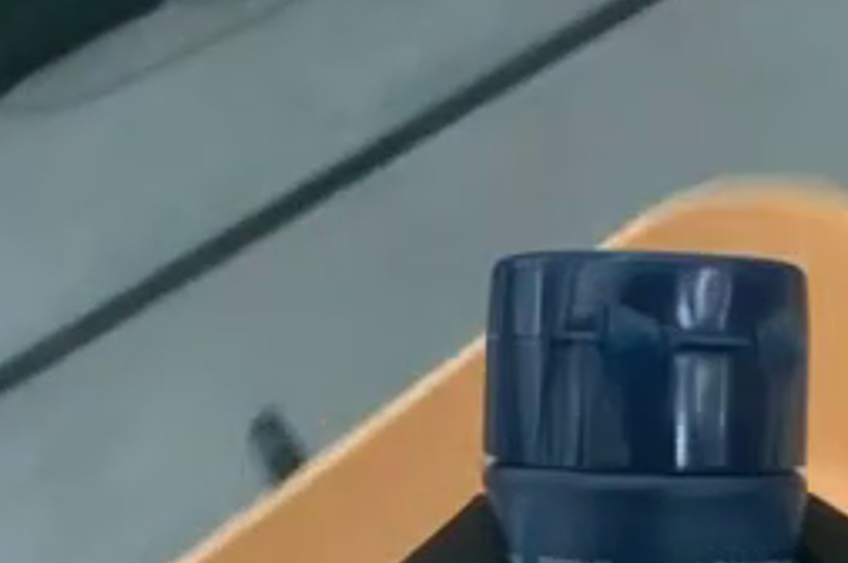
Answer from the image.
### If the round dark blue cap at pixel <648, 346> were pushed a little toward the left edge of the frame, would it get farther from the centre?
no

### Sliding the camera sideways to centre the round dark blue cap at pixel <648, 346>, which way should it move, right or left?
right

